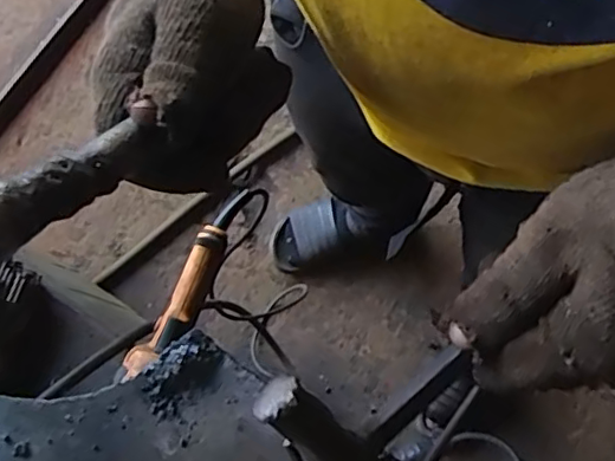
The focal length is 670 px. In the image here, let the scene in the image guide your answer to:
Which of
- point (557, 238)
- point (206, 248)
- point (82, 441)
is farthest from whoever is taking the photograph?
point (206, 248)

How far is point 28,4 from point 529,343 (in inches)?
52.41

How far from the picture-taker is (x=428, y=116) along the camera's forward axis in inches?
12.20

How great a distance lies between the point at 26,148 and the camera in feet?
4.065

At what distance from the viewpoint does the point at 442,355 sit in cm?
29.5

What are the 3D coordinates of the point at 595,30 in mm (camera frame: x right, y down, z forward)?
(97, -67, 227)

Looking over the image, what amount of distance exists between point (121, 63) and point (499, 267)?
18.3 centimetres

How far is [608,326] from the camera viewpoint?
253 millimetres

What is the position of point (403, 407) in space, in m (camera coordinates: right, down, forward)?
(0.042, 0.077, 0.292)

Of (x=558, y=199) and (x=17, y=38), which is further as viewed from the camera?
(x=17, y=38)

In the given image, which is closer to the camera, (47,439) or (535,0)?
(535,0)

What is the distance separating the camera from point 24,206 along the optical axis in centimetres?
21.1

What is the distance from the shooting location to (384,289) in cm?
120.2

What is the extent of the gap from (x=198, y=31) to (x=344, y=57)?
72mm

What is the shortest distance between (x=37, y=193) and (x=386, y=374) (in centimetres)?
100.3

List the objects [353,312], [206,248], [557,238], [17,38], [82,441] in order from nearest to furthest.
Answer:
[557,238]
[82,441]
[206,248]
[353,312]
[17,38]

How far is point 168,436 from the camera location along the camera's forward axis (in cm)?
33.5

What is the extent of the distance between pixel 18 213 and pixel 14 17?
128.4 cm

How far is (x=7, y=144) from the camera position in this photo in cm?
123.2

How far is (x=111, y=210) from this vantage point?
3.968 feet

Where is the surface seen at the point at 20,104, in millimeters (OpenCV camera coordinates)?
(-538, -236, 1245)

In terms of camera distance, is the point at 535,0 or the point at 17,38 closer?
the point at 535,0

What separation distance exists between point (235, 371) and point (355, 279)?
879 mm
